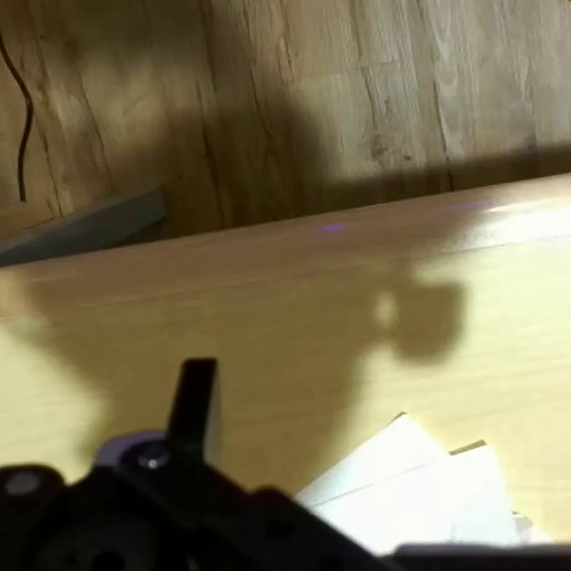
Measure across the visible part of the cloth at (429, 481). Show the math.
Real size: about 11.0 cm
Edge pixels: (299, 491), (501, 476)
Size in the image = sqrt((501 - 299)^2 + (491 - 476)^2) = 203 px
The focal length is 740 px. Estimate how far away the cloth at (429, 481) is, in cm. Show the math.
Distance = focal length * real size / size in the image = 740 * 11.0 / 203 = 40.1 cm
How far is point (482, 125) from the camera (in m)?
1.089
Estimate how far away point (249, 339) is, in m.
0.391
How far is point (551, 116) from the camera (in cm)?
107.1
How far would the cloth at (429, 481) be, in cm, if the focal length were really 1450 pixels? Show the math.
Distance = focal length * real size / size in the image = 1450 * 11.0 / 203 = 78.6 cm
